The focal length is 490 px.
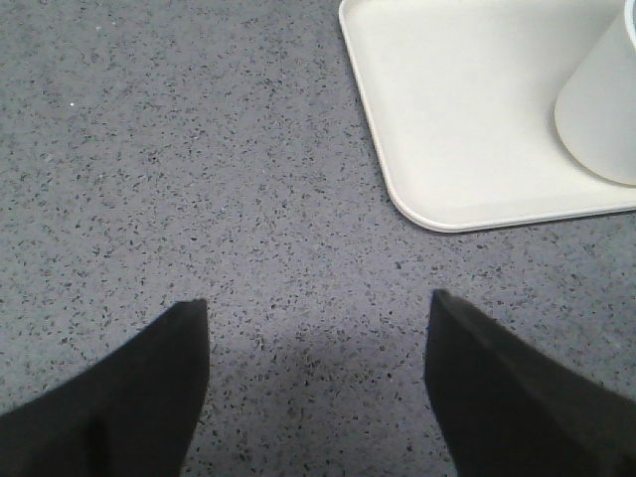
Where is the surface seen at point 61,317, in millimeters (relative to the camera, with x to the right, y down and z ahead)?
(-128, 49, 246)

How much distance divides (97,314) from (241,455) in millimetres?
100

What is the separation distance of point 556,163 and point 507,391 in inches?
10.77

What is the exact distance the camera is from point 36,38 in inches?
13.43

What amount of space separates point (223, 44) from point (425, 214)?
0.189 m

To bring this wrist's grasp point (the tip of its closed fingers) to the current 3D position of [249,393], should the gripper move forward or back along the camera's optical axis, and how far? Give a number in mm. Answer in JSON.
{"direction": "forward", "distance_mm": 118}

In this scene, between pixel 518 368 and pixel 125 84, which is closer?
pixel 518 368

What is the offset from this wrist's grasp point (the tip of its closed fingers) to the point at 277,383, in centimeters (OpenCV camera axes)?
(-2.0, 4.6, 12.1)

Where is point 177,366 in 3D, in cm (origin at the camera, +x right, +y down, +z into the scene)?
(-2.7, 2.8, 9.3)

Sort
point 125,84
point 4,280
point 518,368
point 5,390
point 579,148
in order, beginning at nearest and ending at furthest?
point 518,368 → point 5,390 → point 4,280 → point 579,148 → point 125,84

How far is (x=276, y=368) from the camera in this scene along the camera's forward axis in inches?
9.47

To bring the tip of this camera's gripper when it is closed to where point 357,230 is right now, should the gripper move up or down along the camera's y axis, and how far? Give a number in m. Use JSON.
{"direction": "up", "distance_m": 0.026}

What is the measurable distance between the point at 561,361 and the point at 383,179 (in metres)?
0.137

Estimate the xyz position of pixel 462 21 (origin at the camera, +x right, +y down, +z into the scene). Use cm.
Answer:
(10.9, -15.0, 37.6)

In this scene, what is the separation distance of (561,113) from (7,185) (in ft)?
1.076

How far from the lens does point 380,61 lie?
350mm

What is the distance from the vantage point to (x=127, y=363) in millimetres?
81

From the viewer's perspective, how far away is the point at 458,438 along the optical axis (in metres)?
0.099

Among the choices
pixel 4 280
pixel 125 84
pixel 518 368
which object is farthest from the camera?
pixel 125 84

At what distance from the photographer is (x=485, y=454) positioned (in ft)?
0.281

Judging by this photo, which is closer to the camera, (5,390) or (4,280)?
(5,390)

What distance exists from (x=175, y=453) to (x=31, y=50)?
13.17 inches

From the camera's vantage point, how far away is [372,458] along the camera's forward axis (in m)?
0.224

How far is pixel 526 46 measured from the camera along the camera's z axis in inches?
14.45

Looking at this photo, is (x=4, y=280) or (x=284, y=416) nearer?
(x=284, y=416)

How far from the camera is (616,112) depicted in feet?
0.838

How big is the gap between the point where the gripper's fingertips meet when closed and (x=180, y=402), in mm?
34
